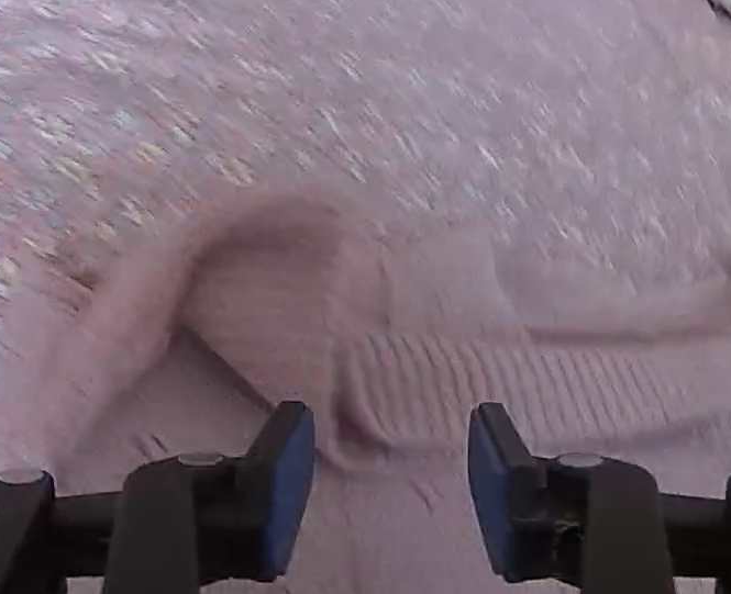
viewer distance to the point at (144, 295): 0.209 m
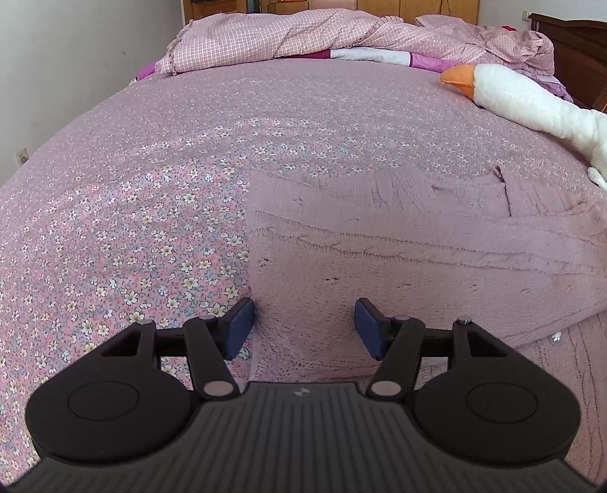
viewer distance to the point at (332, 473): 0.036 m
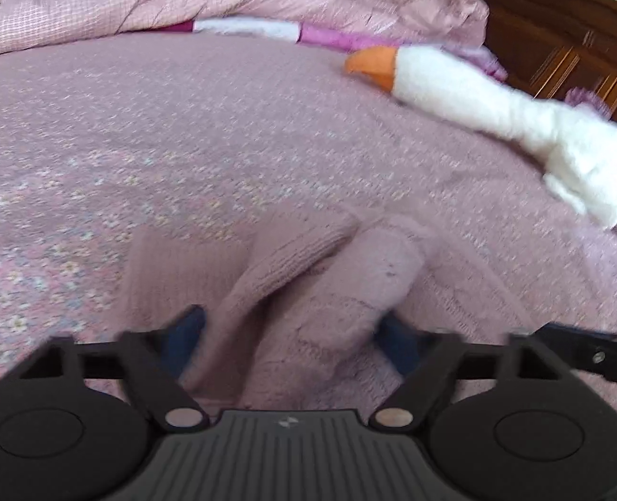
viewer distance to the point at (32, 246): 0.182 m
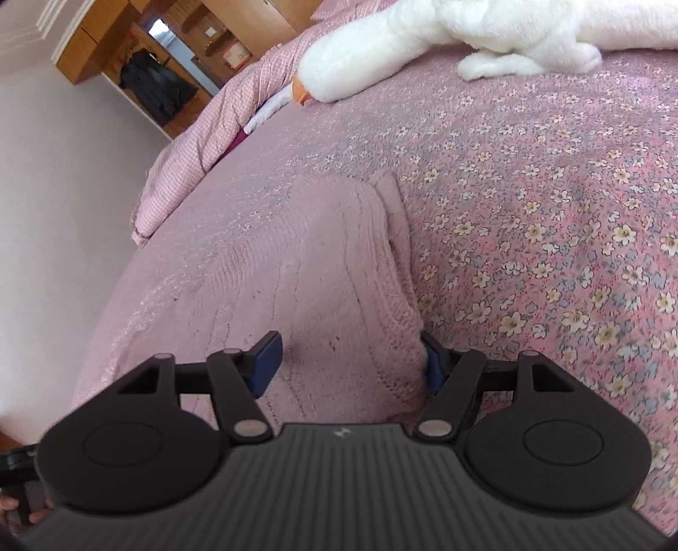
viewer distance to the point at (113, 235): 1.942 m
